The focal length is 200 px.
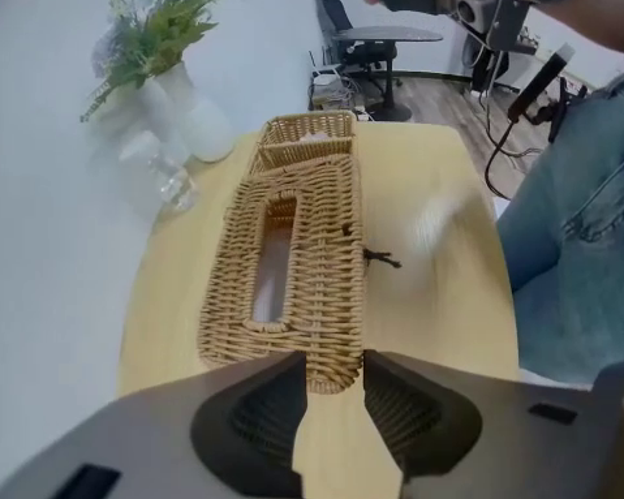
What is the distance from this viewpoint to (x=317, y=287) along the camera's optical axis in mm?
135

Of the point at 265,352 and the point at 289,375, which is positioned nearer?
the point at 289,375

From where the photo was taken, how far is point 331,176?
6.92 inches

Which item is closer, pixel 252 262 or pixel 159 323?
pixel 252 262

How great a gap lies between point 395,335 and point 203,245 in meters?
0.301

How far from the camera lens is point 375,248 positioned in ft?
0.791

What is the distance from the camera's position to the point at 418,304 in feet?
0.664

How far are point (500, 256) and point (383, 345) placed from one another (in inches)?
8.08

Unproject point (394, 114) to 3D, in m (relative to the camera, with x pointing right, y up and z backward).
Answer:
(0.720, 1.247, -1.505)

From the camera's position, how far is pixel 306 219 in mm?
162

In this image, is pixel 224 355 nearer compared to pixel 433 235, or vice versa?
pixel 224 355

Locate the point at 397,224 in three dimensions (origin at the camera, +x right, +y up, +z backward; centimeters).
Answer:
(11.5, 3.4, -24.9)

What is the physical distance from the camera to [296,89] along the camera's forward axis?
1.161m

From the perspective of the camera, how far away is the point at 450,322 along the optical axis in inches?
7.31

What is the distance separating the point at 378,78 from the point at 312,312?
110.15 inches

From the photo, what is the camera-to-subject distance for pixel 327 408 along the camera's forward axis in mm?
175

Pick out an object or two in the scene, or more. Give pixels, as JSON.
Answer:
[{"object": "dark cord latch", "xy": [377, 256]}]

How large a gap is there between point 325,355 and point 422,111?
2330 millimetres
